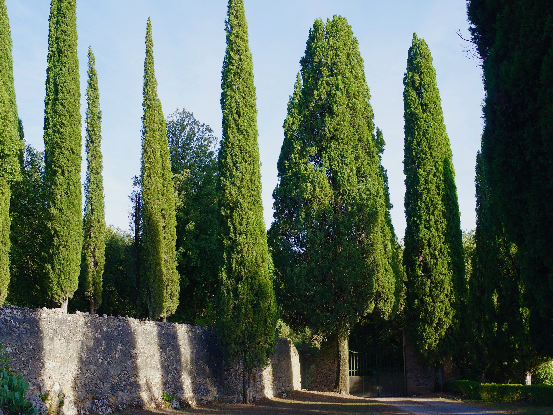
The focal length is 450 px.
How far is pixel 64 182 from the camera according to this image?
17002 millimetres

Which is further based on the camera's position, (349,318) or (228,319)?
(349,318)

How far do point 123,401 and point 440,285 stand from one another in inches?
546

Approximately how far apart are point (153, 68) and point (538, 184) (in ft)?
59.3

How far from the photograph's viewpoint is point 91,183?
2138 centimetres

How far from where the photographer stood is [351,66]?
19374mm

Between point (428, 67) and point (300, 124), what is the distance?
24.6 ft

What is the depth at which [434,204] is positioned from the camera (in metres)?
19.9

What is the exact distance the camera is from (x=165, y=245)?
1997 centimetres

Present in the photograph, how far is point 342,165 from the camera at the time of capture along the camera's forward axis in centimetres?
1775

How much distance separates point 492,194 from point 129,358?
881cm

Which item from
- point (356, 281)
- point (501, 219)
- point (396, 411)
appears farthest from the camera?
point (356, 281)

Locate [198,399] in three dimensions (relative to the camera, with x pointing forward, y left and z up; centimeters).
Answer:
(1288, 222, -549)

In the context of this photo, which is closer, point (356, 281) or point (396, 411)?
point (396, 411)

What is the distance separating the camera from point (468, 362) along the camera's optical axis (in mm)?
20514

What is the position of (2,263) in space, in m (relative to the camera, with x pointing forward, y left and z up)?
(15.79, 9.60, -1.96)

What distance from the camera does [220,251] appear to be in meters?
13.9

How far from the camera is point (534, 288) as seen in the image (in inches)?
298

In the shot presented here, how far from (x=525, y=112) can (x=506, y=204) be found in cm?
156

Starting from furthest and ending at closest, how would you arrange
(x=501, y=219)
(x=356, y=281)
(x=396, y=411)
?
(x=356, y=281)
(x=396, y=411)
(x=501, y=219)

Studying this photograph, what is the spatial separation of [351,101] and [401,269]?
25.9ft

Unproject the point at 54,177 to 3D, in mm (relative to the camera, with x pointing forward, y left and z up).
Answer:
(16986, 8374, 1148)

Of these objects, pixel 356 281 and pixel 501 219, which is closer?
pixel 501 219
